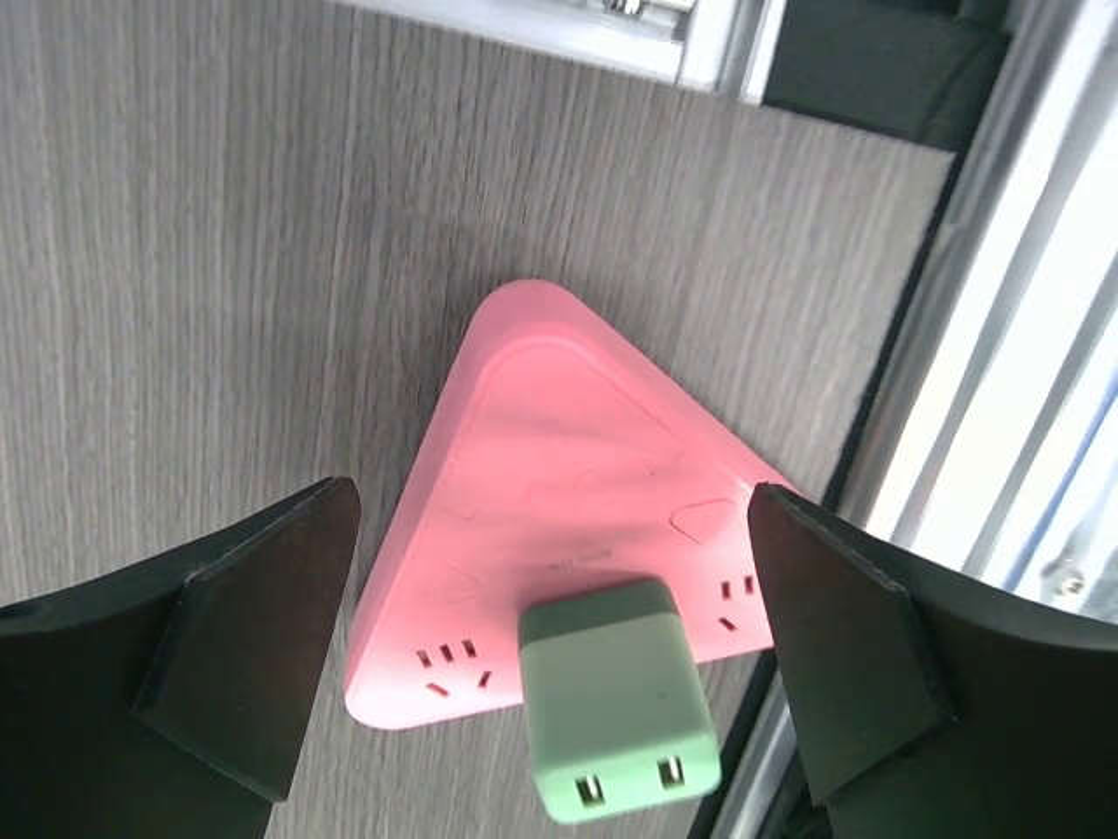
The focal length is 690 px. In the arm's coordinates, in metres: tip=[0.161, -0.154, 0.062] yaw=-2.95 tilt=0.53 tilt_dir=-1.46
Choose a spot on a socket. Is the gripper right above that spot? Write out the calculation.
Socket: at (572, 476)
Going straight down, the gripper lands at: (548, 493)
Error right in the image ≈ 0.005 m
Error up in the image ≈ 0.005 m
Image right, in the arm's axes = (cos(yaw), sin(yaw)) = (cos(-2.95), sin(-2.95)) = (-0.982, -0.190)
Image up, in the arm's axes = (-sin(yaw), cos(yaw)) = (0.190, -0.982)
Move = error right * image right + error up * image up = 0.005 * (-0.982, -0.190) + 0.005 * (0.190, -0.982) = (-0.004, -0.006) m
Target = tip + move = (0.161, -0.154) + (-0.004, -0.006) = (0.157, -0.160) m
Distance to move = sqrt((-0.004)^2 + (-0.006)^2) = 0.007 m
Lined up (within 0.02 m)? 0.007 < 0.02, so yes
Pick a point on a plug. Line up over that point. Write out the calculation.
Plug: at (622, 738)
Going straight down, the gripper lands at: (548, 493)
Error right in the image ≈ 0.015 m
Error up in the image ≈ -0.045 m
Image right, in the arm's axes = (cos(yaw), sin(yaw)) = (cos(-2.95), sin(-2.95)) = (-0.982, -0.190)
Image up, in the arm's axes = (-sin(yaw), cos(yaw)) = (0.190, -0.982)
Move = error right * image right + error up * image up = 0.015 * (-0.982, -0.190) + (-0.045) * (0.190, -0.982) = (-0.023, 0.041) m
Target = tip + move = (0.161, -0.154) + (-0.023, 0.041) = (0.138, -0.113) m
Distance to move = sqrt((-0.023)^2 + 0.041^2) = 0.047 m
Already lined up (within 0.02 m)? 0.047 >= 0.02, so no
